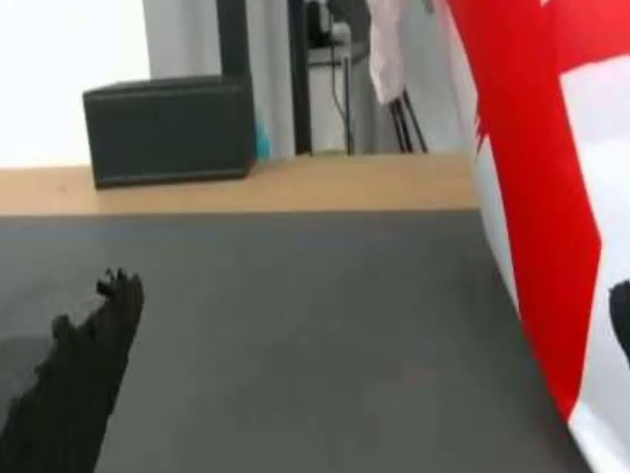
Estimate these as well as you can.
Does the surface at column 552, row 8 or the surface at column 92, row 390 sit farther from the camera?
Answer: the surface at column 552, row 8
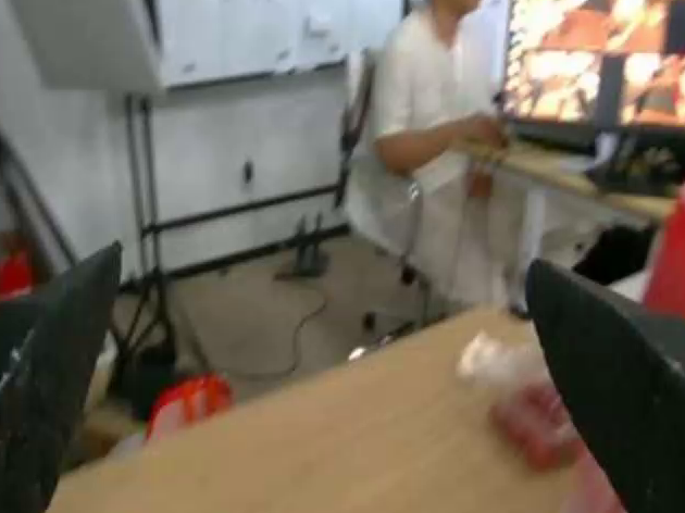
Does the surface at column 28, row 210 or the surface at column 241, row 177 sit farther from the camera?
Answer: the surface at column 241, row 177
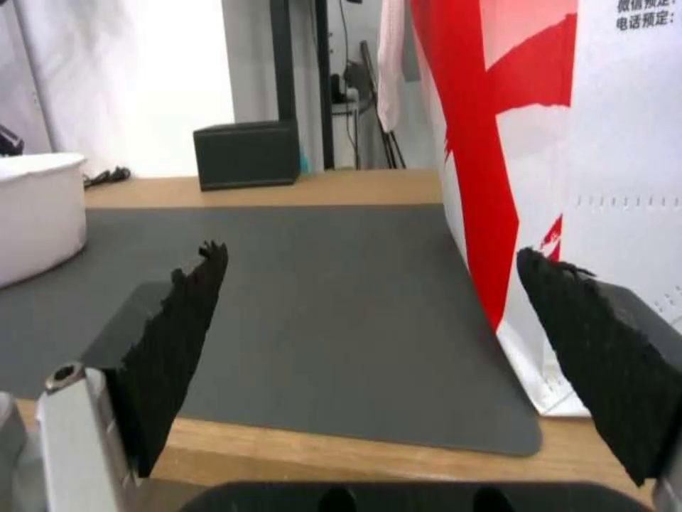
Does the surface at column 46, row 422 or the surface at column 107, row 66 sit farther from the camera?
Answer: the surface at column 107, row 66
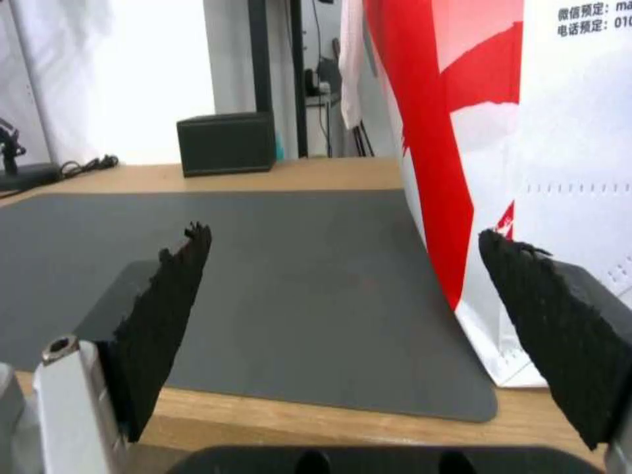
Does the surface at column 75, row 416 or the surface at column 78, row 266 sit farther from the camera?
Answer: the surface at column 78, row 266
